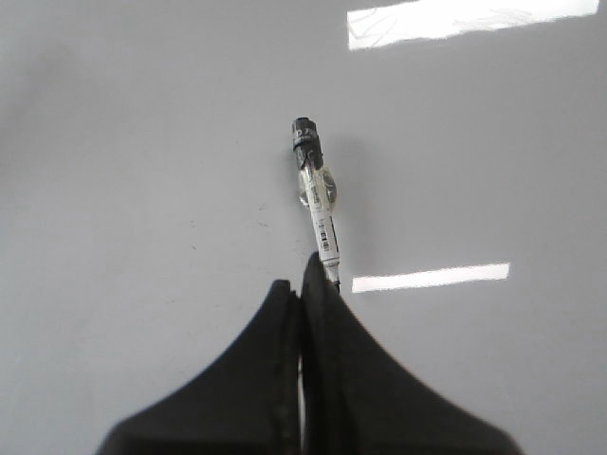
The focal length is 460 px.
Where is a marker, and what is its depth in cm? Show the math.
Location: (322, 213)
Opposite edges: (305, 205), (335, 202)
Apparent size = √((335 - 305)² + (205 - 202)²) = 30 px
Physical size ≈ 2.4 cm
Distance from the camera = focal length × physical size / apparent size = 460 × 2.4 / 30 = 36.8 cm
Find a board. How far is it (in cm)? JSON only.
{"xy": [143, 142], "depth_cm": 38.6}
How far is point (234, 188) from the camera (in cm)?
37.7
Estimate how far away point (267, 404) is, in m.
0.065
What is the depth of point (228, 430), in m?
0.056
